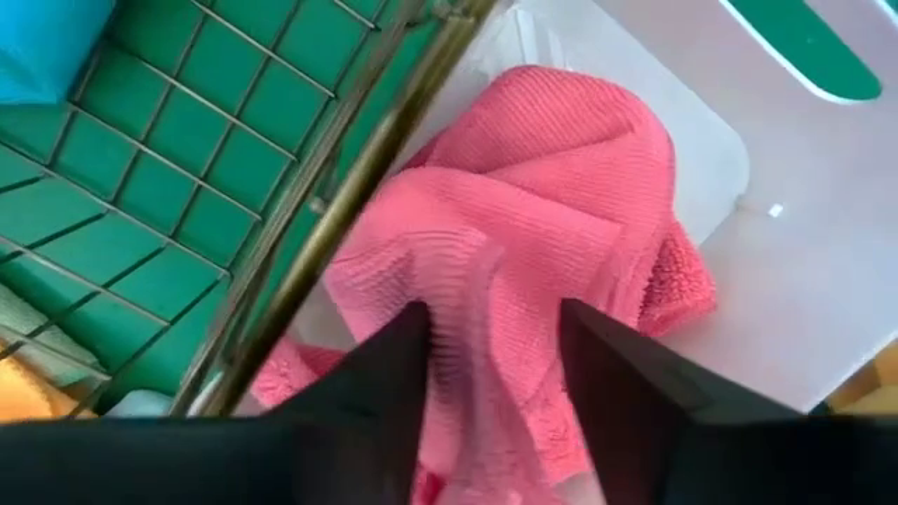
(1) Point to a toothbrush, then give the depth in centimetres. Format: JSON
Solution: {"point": null, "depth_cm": null}
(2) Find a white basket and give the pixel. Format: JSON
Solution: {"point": [786, 281]}
